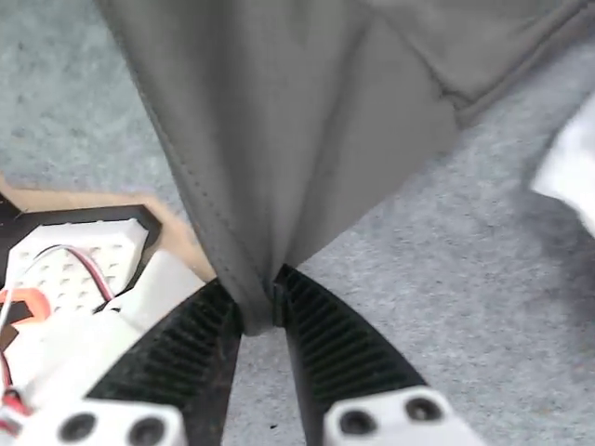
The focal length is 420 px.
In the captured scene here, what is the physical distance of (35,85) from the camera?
0.16 metres

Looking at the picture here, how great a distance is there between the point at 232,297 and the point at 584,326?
0.618ft

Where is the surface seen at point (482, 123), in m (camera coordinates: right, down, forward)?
(0.074, -0.038, 0.165)

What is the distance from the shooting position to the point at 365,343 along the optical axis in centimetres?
9.4

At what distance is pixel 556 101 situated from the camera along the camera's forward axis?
0.526 feet

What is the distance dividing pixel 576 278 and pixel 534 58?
4.14 inches

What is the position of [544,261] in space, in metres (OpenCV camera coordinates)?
(0.114, 0.019, 0.192)

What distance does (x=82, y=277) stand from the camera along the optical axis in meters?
0.18

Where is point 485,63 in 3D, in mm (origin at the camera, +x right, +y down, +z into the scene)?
(68, -55, 150)

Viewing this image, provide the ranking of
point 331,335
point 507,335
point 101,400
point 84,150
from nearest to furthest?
1. point 101,400
2. point 331,335
3. point 84,150
4. point 507,335

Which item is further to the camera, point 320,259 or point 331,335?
point 320,259

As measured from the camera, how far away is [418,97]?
0.516 ft

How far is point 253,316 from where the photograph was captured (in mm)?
122

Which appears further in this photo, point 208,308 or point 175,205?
point 175,205

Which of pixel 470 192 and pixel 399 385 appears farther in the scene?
pixel 470 192

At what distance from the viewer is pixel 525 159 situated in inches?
6.73

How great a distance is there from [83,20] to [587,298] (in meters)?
0.25

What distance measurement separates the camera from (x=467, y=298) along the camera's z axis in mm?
202

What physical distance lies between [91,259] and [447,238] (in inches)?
6.10

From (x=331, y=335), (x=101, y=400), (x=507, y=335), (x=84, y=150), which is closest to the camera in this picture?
(x=101, y=400)

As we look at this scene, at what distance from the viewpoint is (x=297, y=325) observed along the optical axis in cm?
10.3

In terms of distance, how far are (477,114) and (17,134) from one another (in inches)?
7.21

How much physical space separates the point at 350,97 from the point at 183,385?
116mm
